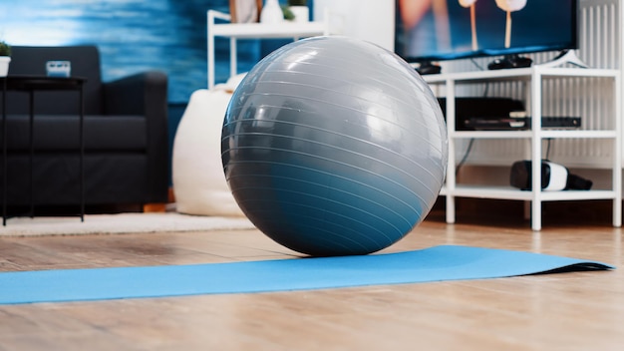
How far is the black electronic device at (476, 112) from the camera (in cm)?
427.0
